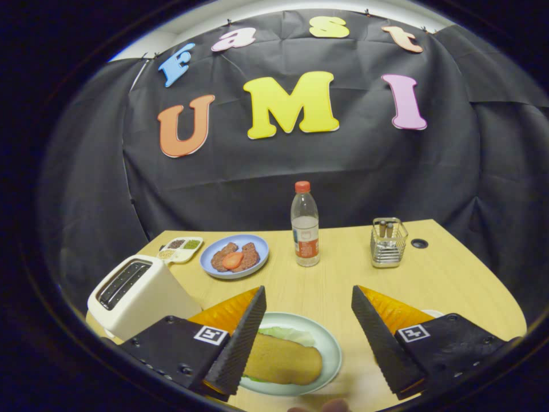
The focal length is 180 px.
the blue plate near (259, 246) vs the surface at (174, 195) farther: The surface at (174, 195)
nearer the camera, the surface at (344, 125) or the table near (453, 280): The table near (453, 280)
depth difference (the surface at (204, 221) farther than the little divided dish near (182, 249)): 25.5 cm
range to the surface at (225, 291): 38.9 cm
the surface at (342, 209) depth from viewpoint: 72.3 cm
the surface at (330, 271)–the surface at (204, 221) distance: 64.0 cm
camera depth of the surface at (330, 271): 41.2 cm
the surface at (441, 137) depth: 49.6 cm
